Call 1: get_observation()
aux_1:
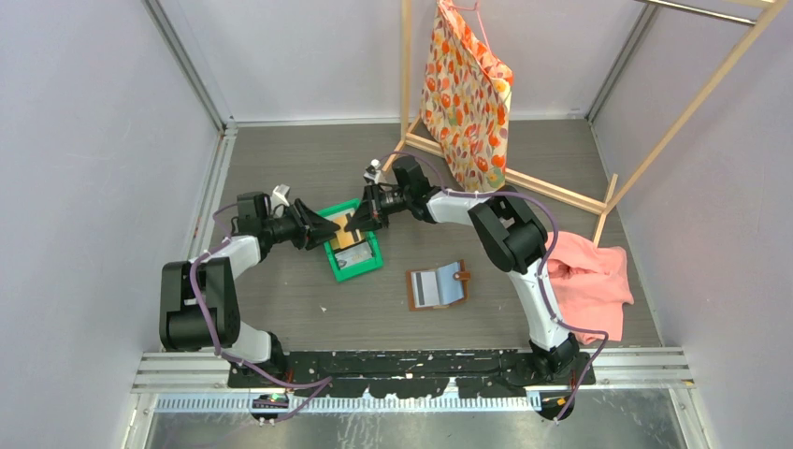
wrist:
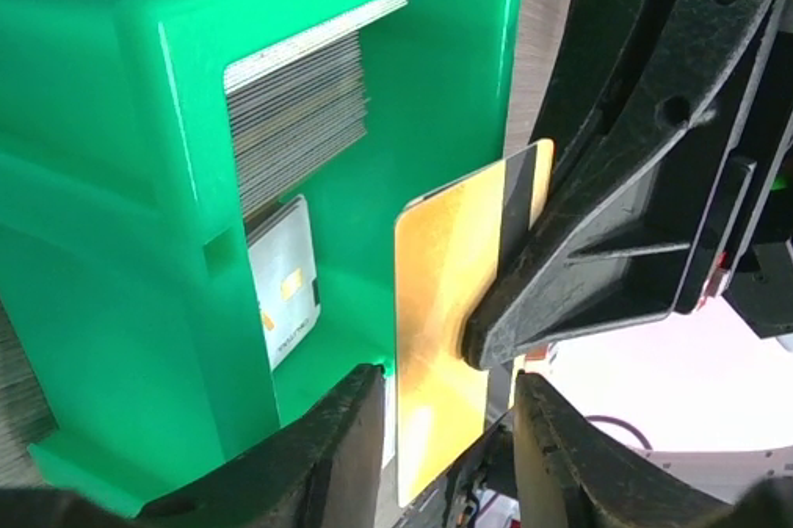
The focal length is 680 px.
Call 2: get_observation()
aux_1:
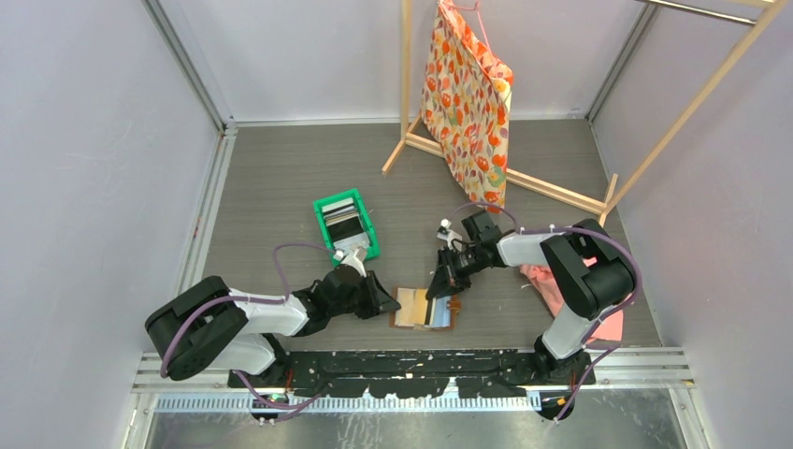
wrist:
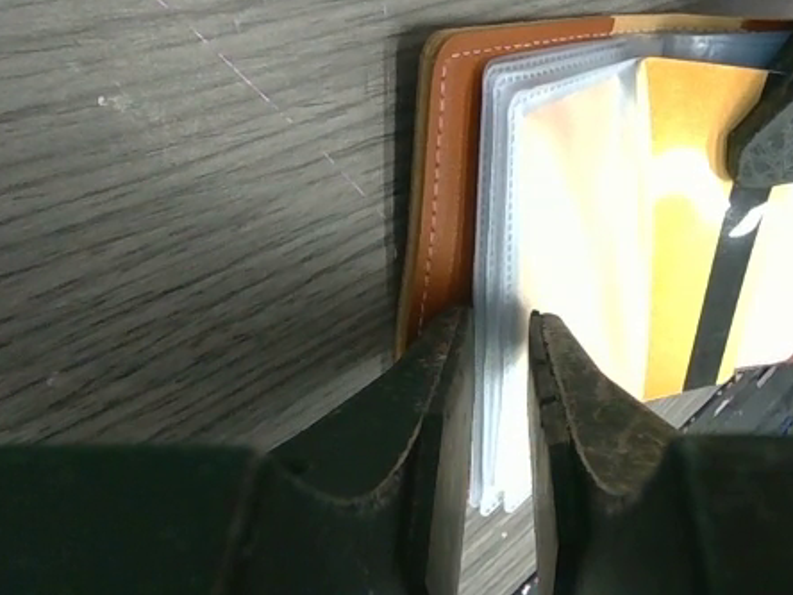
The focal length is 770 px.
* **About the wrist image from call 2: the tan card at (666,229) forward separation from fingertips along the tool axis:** 3.4 cm
